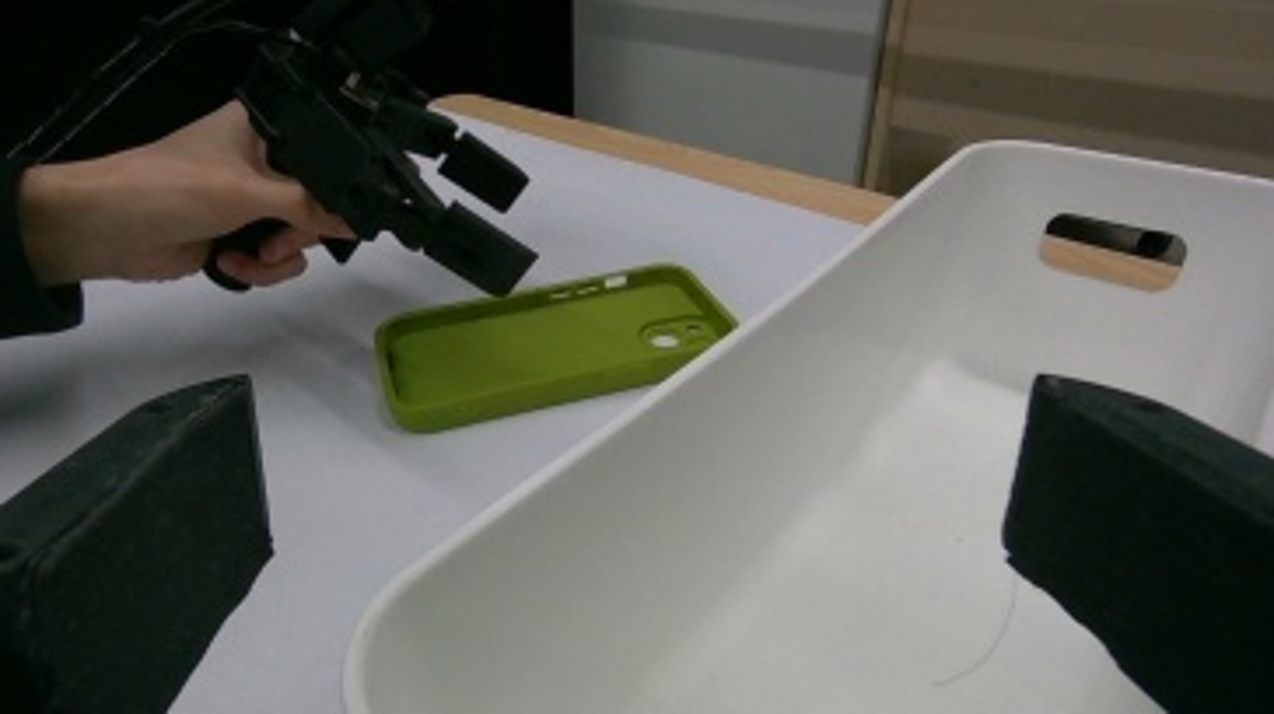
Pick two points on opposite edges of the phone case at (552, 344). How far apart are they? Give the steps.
True size ≈ 15.3 cm
Opposite edges: (384, 378), (727, 310)
Apparent size = √((727 - 384)² + (378 - 310)²) = 350 px
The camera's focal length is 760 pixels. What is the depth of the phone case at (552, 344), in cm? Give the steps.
Depth = focal length × true size / apparent size = 760 × 15.3 / 350 = 33.2 cm
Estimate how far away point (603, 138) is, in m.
0.638
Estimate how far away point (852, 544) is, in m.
0.237
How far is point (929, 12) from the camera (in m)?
1.324
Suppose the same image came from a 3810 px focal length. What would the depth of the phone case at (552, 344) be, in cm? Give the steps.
Depth = focal length × true size / apparent size = 3810 × 15.3 / 350 = 166.6 cm
